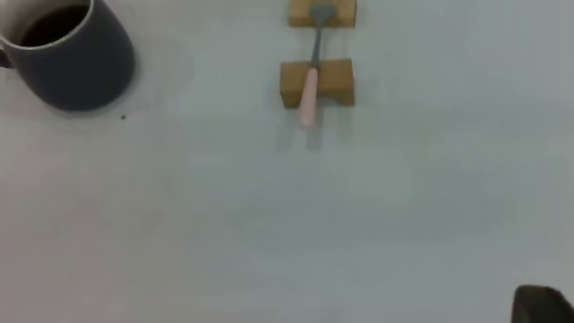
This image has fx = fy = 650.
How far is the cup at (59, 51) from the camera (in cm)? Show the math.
Real span ≈ 9.3 cm
Endpoints: (30, 87), (102, 1)
Span in the image = √((102 − 30)² + (87 − 1)²) = 112 px
Distance from the camera = focal length × real span ÷ span in the image = 650 × 9.3 ÷ 112 = 54.0 cm
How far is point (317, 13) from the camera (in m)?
0.585
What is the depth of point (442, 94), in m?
0.560
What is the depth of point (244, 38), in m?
0.605
